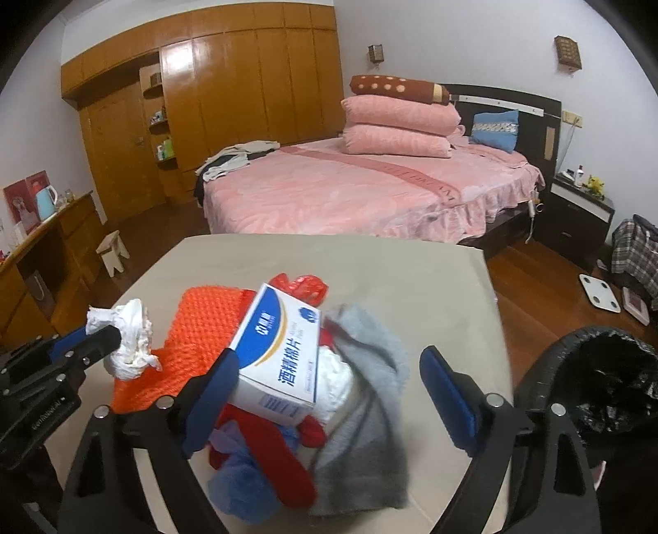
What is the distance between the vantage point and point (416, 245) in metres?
0.38

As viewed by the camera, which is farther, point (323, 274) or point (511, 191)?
point (511, 191)

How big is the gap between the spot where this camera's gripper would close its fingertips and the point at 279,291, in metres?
0.09

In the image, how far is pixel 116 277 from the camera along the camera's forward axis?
149.2cm

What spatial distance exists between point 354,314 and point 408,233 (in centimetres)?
56.8

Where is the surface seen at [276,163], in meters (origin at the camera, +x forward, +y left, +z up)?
(1.252, 0.290, 0.639)

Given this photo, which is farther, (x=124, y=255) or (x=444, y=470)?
(x=124, y=255)

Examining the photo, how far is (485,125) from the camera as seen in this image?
4.427 ft

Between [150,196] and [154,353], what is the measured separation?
360.9 centimetres

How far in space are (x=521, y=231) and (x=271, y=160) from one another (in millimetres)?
1605

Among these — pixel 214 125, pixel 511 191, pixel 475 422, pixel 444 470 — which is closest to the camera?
pixel 475 422

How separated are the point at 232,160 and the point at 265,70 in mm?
1985

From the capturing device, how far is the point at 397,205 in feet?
2.25

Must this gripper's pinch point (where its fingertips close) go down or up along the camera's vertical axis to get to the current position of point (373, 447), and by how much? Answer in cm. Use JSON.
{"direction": "down", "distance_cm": 7.4}

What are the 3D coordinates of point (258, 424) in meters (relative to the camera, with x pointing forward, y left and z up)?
(0.128, 0.042, -0.086)

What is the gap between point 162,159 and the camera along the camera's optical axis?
227.7 cm

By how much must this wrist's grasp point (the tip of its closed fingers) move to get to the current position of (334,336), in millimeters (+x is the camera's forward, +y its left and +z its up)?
(106, -4, -17)

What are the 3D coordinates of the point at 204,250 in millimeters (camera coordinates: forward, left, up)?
(436, 236, 57)

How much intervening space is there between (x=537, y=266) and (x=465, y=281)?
4.227 ft

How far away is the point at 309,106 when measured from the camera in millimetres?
2794

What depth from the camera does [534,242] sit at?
1277 mm

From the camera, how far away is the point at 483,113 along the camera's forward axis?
4.570ft

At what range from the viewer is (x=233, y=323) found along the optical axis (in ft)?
0.78

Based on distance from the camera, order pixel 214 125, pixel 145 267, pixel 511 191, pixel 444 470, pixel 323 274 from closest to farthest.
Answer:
pixel 444 470, pixel 323 274, pixel 511 191, pixel 145 267, pixel 214 125

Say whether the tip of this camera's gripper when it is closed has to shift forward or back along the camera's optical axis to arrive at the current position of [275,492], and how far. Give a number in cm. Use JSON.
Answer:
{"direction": "back", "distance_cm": 3.0}

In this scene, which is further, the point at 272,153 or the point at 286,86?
the point at 286,86

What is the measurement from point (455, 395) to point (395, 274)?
26.0 centimetres
